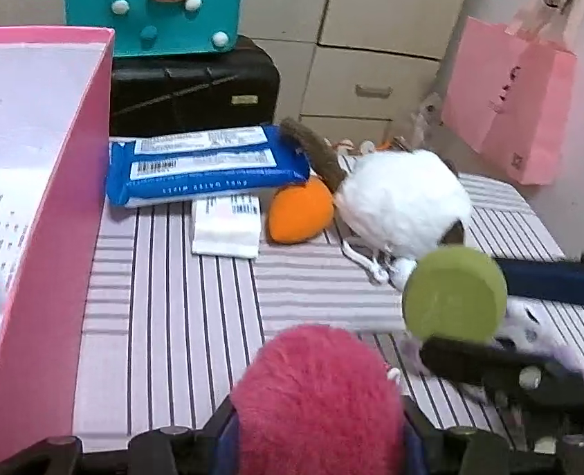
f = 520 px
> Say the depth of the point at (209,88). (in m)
~0.855m.
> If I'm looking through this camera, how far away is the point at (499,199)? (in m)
~0.438m.
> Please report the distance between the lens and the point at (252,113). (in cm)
~91.8cm.
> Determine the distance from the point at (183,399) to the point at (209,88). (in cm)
~71.6cm.
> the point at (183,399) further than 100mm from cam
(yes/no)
Yes.
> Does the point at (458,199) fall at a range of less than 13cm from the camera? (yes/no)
No.
